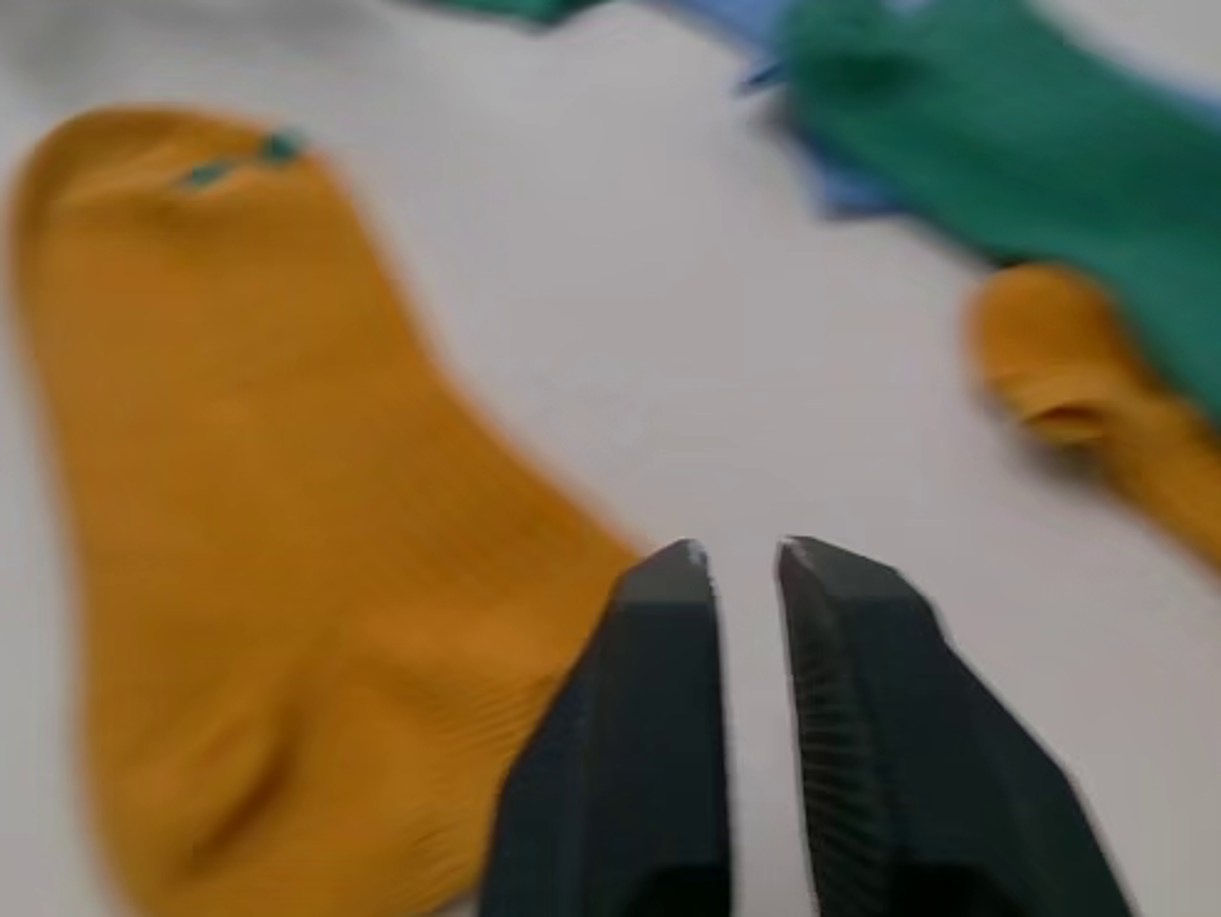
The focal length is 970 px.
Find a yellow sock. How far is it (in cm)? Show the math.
Position in the image: (347, 599)
Edges: (74, 549), (540, 477)
Span in pixels = √((540 - 74)² + (549 - 477)²) = 472 px
Real span ≈ 8.0 cm
Distance = focal length × real span / span in pixels = 970 × 8.0 / 472 = 16.4 cm
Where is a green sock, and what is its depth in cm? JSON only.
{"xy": [1009, 137], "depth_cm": 23.9}
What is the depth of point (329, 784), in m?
0.14
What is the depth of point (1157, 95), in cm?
25.3
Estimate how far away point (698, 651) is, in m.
0.07
